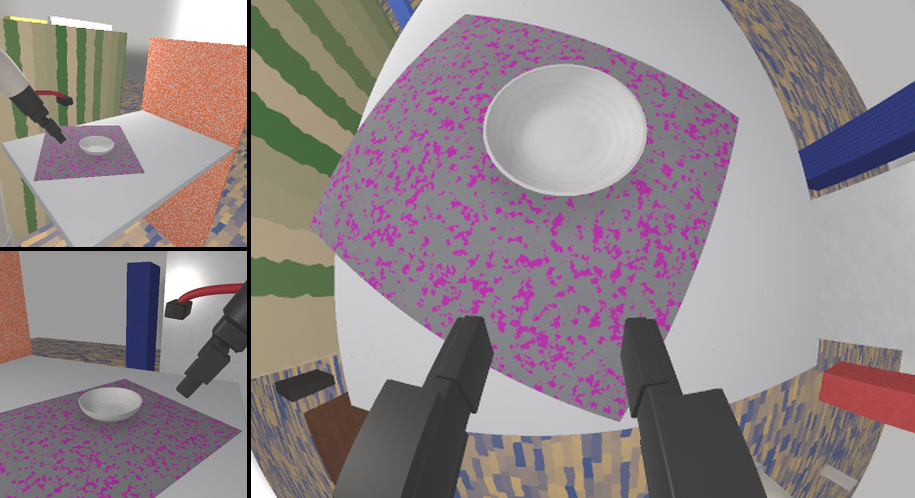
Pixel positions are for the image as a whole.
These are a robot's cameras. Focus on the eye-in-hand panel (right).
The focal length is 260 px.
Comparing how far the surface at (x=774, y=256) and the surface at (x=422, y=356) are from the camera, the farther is the surface at (x=774, y=256).
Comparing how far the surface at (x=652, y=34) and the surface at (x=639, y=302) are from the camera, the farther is the surface at (x=652, y=34).
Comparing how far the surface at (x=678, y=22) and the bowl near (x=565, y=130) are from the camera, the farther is the surface at (x=678, y=22).
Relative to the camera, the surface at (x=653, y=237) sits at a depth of 23.0 centimeters.
